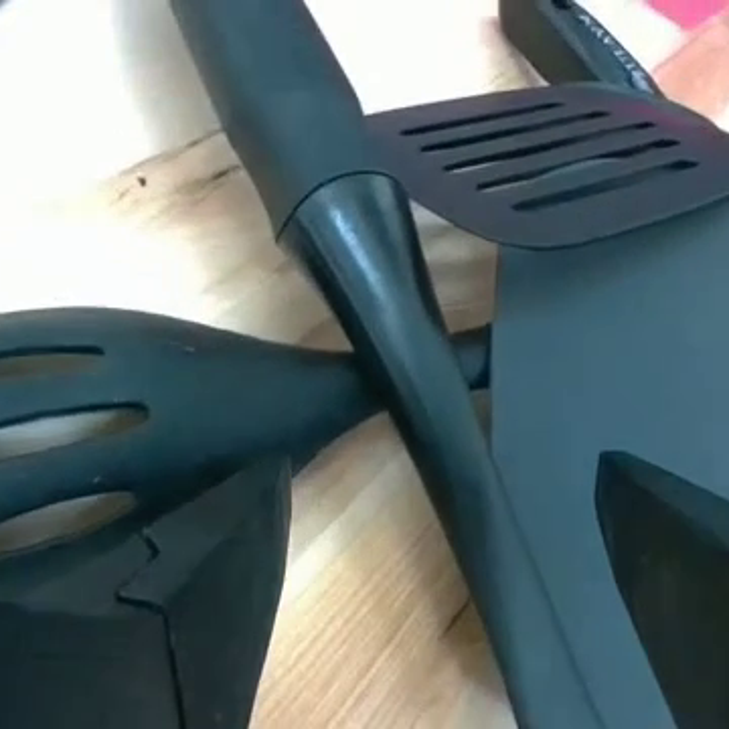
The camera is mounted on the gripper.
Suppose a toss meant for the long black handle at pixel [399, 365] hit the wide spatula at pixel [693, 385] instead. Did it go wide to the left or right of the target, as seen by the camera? right
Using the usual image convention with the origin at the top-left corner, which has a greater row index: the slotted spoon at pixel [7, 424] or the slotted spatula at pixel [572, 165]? the slotted spoon
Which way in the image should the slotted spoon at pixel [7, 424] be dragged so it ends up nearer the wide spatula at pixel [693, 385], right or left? right
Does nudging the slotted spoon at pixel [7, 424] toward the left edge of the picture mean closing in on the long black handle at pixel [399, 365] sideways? no
